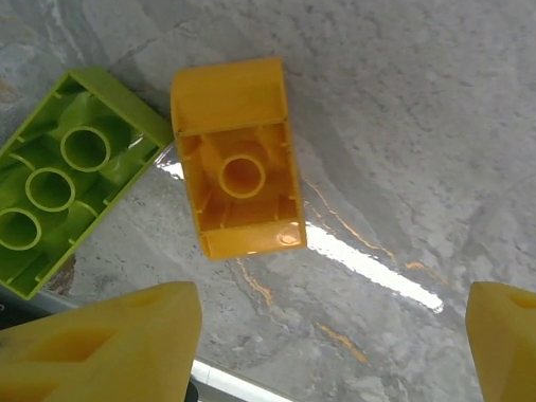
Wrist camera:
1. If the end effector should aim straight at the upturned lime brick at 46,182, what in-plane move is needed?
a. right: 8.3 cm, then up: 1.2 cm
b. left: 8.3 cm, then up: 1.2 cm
b.
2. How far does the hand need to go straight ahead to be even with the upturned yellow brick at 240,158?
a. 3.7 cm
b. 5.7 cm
a.
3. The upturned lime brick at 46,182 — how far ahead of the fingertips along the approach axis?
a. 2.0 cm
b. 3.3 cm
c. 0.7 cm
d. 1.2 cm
b.
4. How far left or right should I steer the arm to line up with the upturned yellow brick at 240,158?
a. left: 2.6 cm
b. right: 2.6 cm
a.
